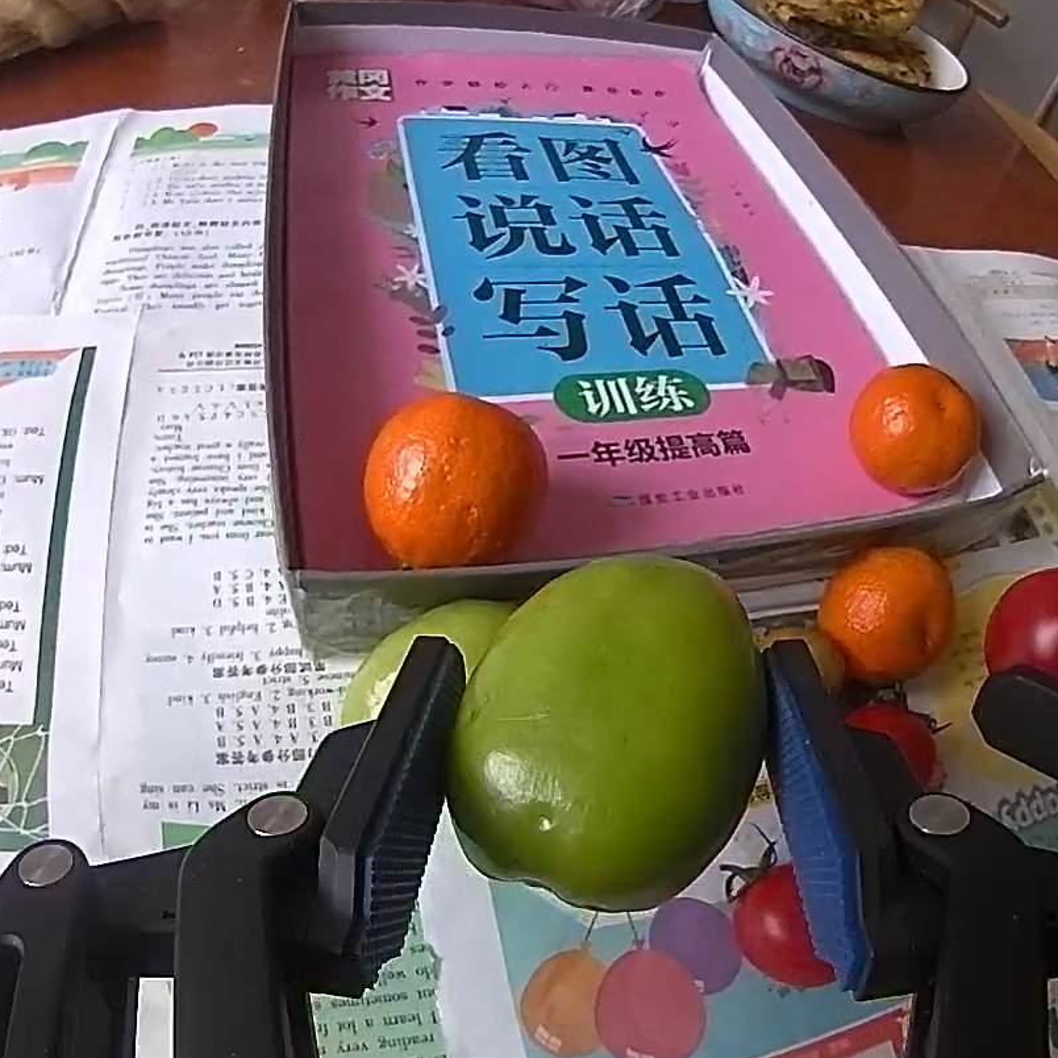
Let's figure out how wide the green fruit at column 609, row 736 is. A rough figure will do.
Answer:
Approximately 4 cm
